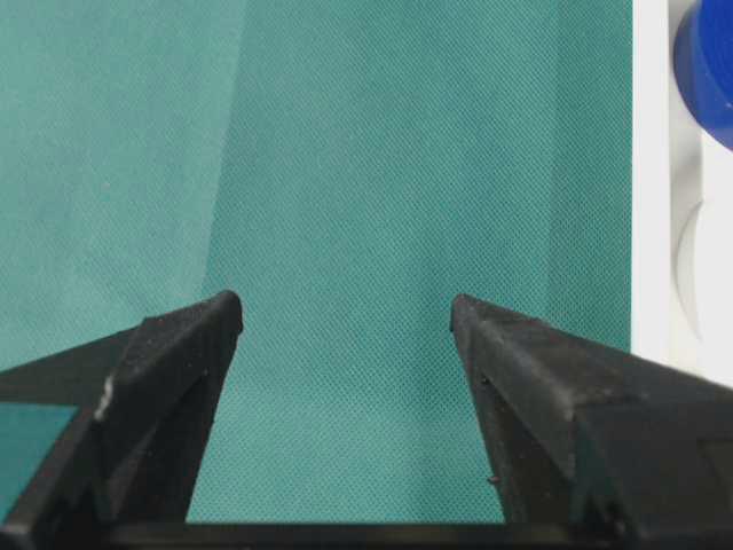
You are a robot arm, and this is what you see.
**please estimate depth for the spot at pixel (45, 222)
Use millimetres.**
245 mm

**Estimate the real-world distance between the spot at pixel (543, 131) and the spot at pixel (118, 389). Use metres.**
0.203 m

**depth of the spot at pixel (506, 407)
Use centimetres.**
13.1 cm

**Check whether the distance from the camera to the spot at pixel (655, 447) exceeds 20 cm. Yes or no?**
no

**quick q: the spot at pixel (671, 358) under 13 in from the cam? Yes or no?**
yes

